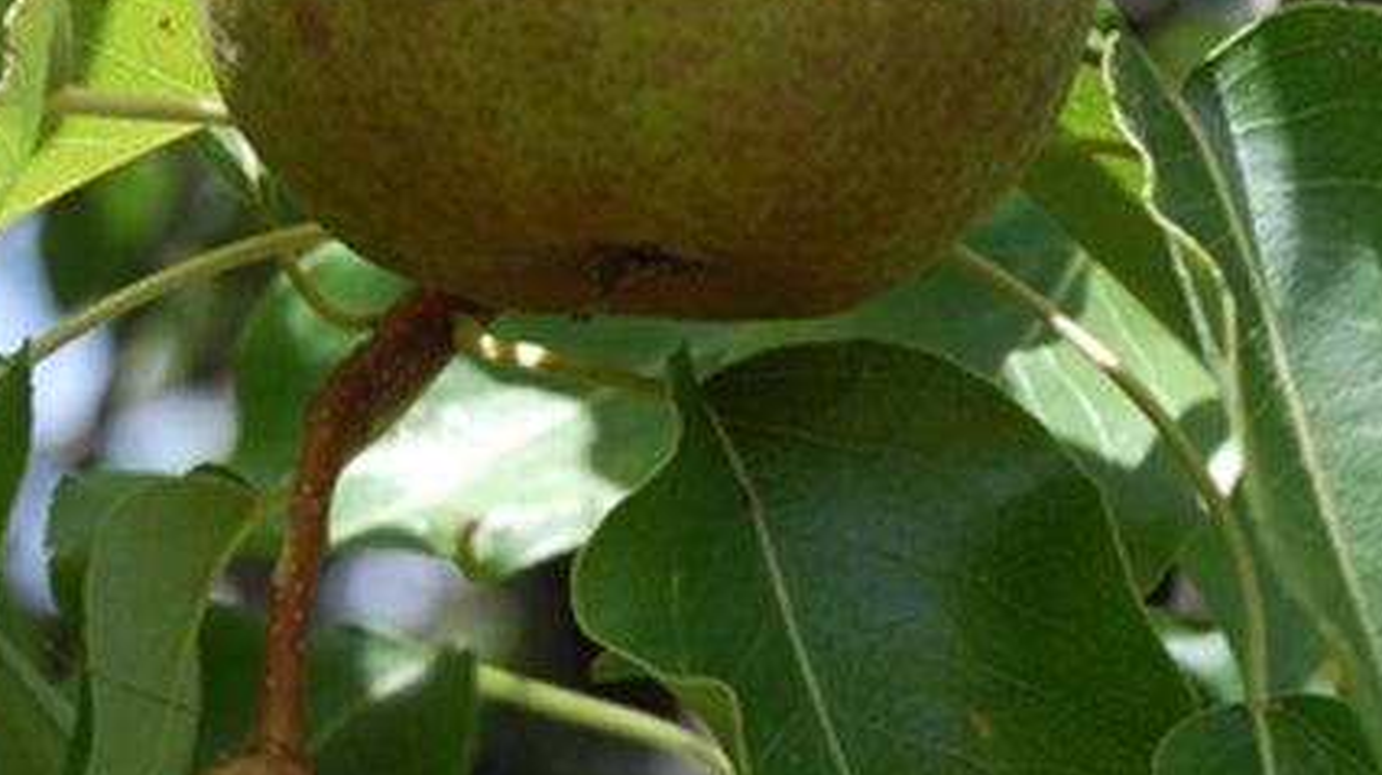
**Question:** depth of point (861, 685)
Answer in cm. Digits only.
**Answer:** 60.7

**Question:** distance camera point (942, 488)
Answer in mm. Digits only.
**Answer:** 618

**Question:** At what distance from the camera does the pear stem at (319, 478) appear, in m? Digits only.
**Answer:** 0.592

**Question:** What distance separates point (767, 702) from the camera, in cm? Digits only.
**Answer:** 60.6

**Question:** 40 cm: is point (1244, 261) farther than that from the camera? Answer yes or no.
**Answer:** yes

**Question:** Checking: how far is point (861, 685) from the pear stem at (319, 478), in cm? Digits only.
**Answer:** 4.8

